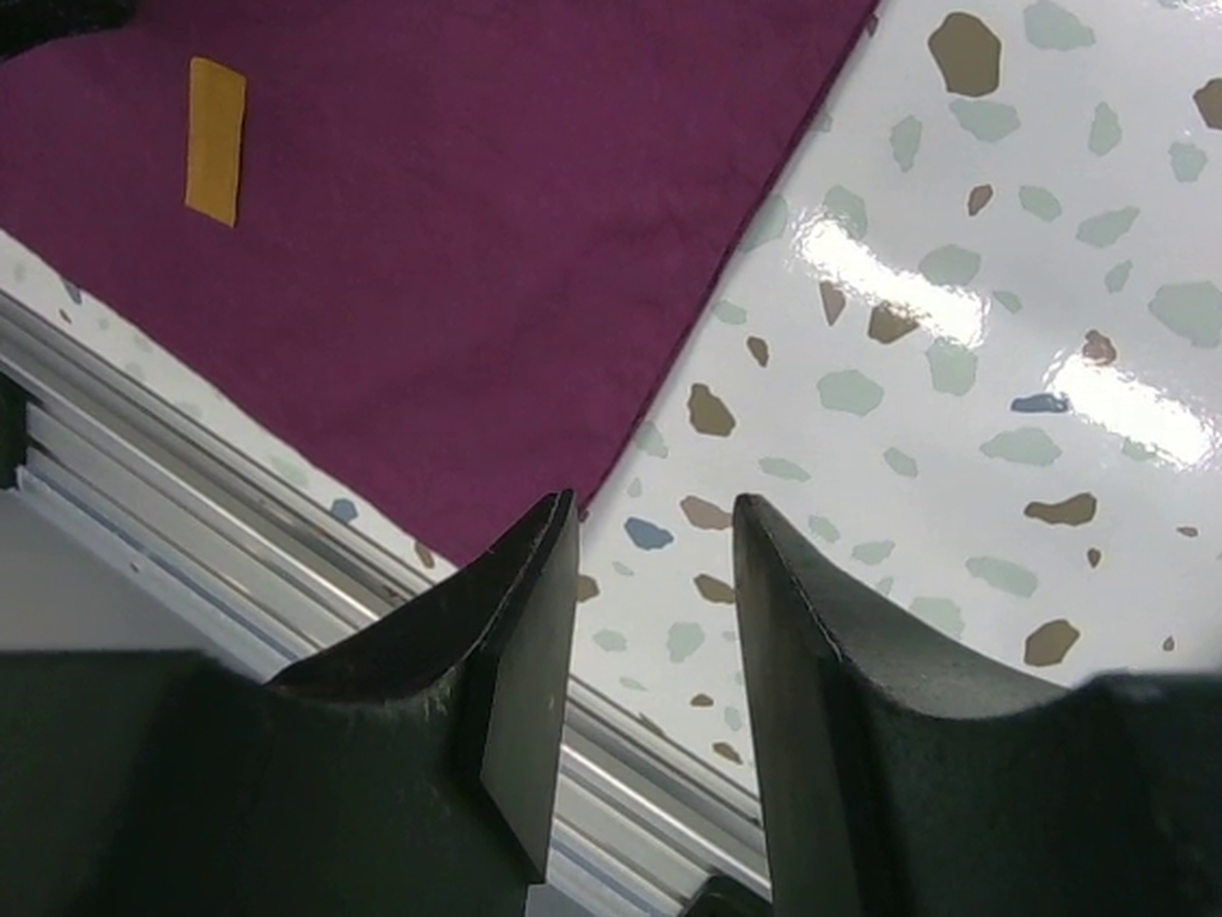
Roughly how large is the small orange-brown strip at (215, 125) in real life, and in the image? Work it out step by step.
Physical span ≈ 5.6 cm
Edge pixels: (211, 214), (219, 65)
Span in the image = sqrt((219 - 211)^2 + (214 - 65)^2) = 149 px
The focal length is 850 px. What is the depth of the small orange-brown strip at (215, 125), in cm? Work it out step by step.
Depth = focal length * physical span / span in the image = 850 * 5.6 / 149 = 31.9 cm
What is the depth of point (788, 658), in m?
0.086
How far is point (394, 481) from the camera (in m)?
0.342
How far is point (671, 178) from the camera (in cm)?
24.7
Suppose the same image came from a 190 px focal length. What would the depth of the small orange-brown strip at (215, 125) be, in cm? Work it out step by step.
Depth = focal length * physical span / span in the image = 190 * 5.6 / 149 = 7.1 cm
